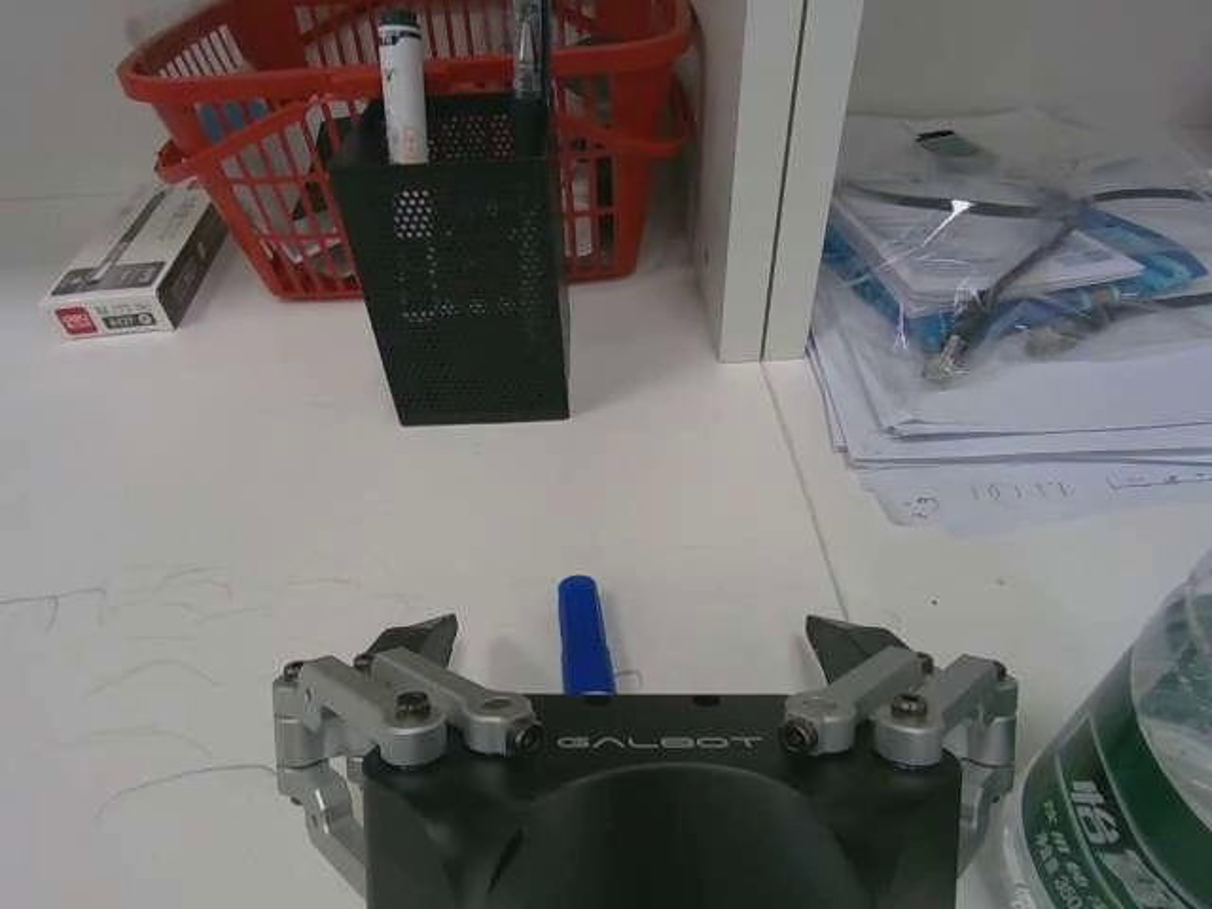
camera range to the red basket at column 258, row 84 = 29.2 centimetres
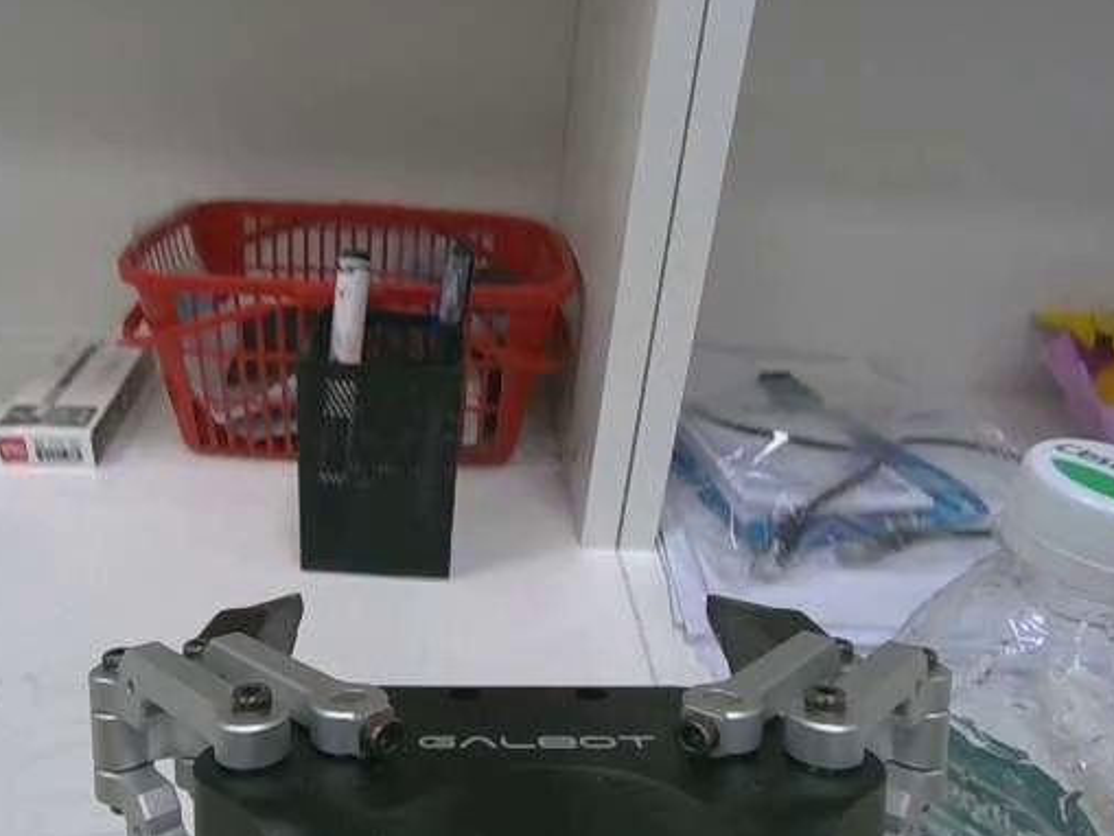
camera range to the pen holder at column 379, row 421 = 37.4 centimetres
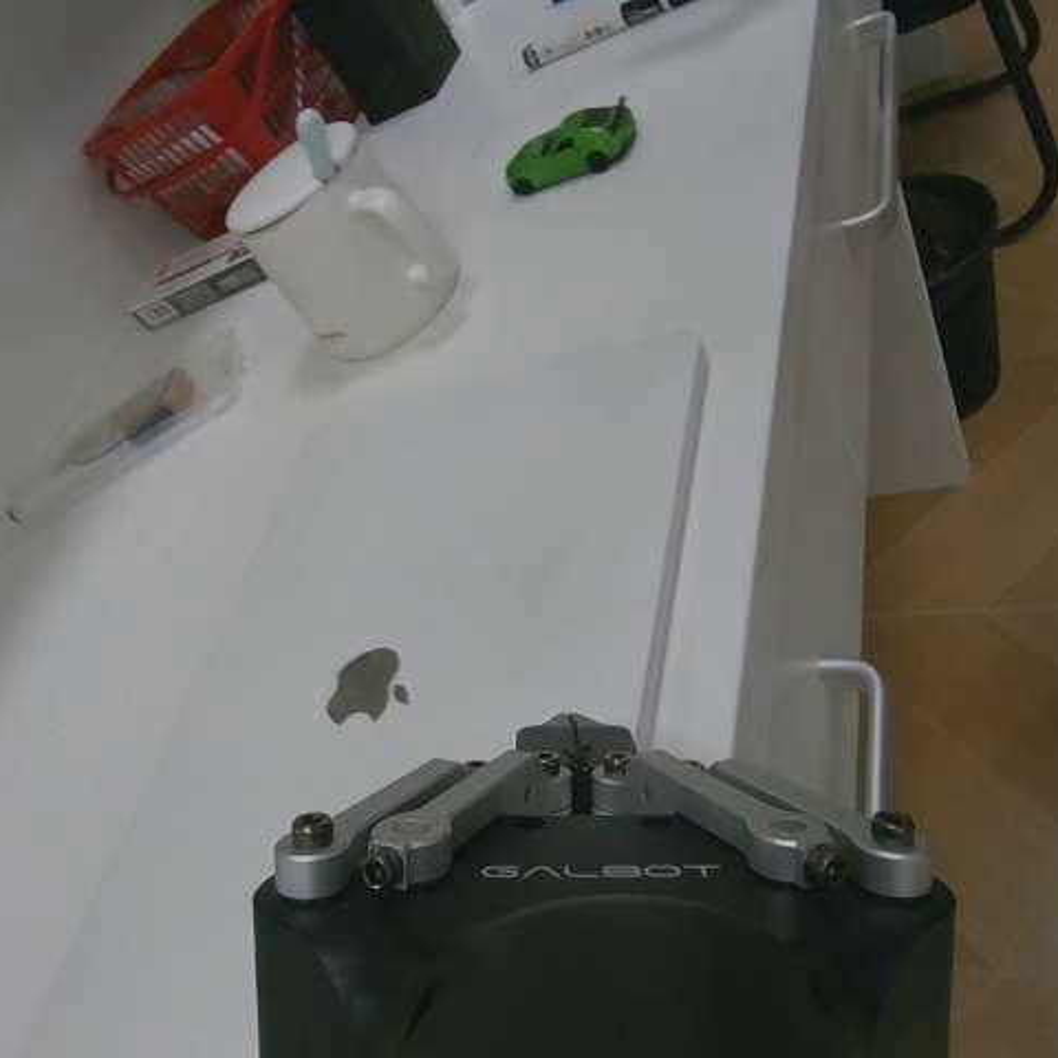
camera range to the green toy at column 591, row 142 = 47.0 centimetres
